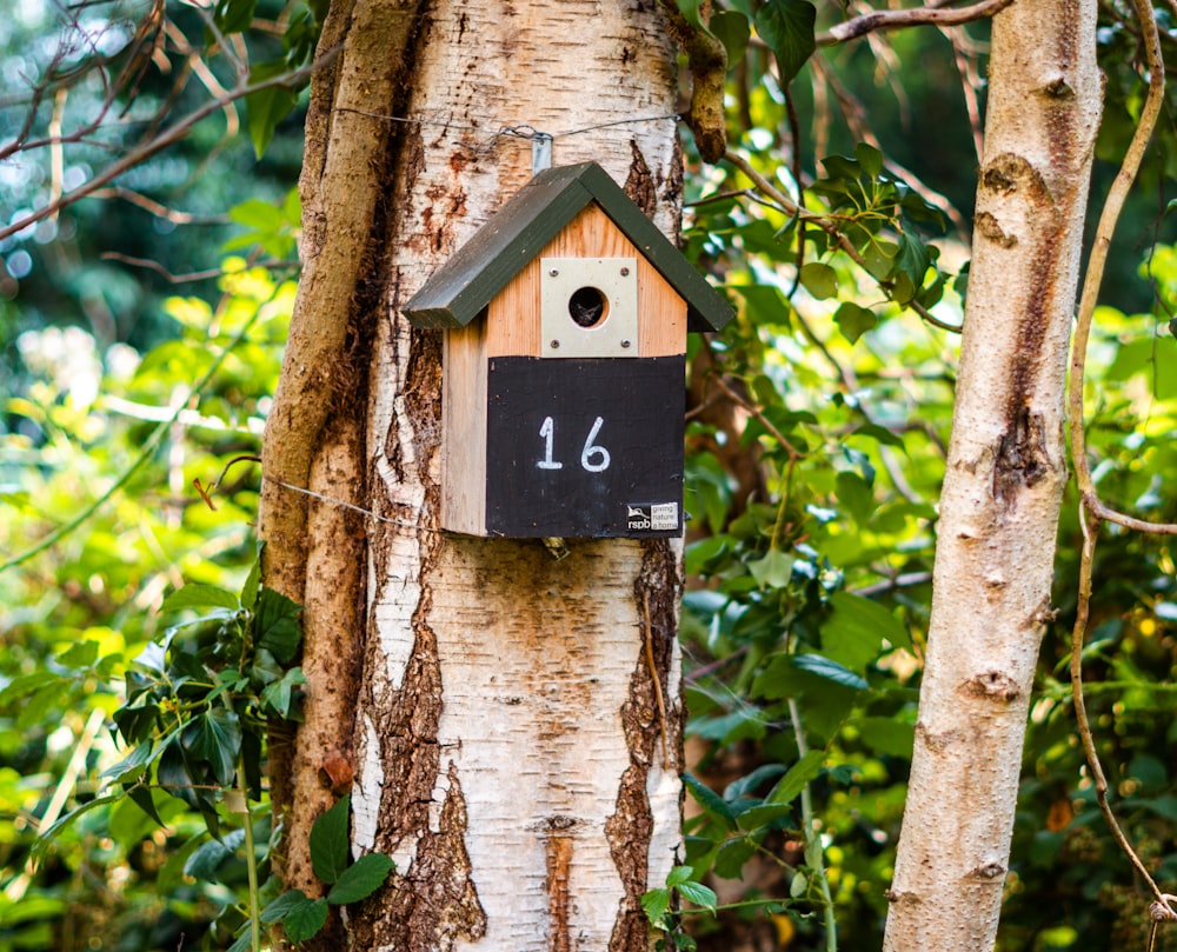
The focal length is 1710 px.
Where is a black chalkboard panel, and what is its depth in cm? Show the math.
Location: (585, 446)
Edges: (486, 448), (682, 446)
Apparent size = √((682 - 486)² + (448 - 446)²) = 196 px
Real size ≈ 14.8 cm
Distance = focal length × real size / apparent size = 1710 × 14.8 / 196 = 129.1 cm
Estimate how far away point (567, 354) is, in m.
1.296
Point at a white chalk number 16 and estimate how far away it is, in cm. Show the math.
Location: (586, 454)
Edges: (544, 443), (610, 457)
Apparent size = √((610 - 544)² + (457 - 443)²) = 67 px
Real size ≈ 5.1 cm
Distance = focal length × real size / apparent size = 1710 × 5.1 / 67 = 130.2 cm
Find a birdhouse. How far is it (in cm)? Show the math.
Location: (565, 364)
Edges: (554, 533), (576, 166)
Apparent size = √((576 - 554)² + (533 - 166)²) = 368 px
Real size ≈ 27.9 cm
Distance = focal length × real size / apparent size = 1710 × 27.9 / 368 = 129.6 cm
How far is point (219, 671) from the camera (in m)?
1.454
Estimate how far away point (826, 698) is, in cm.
161.1
